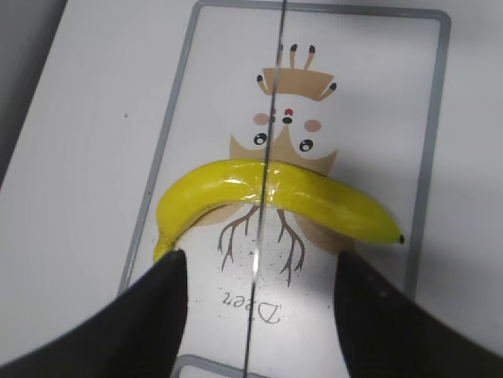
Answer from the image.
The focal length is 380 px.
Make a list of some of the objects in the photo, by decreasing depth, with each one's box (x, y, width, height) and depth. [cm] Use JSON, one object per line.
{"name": "white deer cutting board", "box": [132, 6, 309, 372], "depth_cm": 30.9}
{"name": "yellow banana", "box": [154, 160, 249, 101], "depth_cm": 26.3}

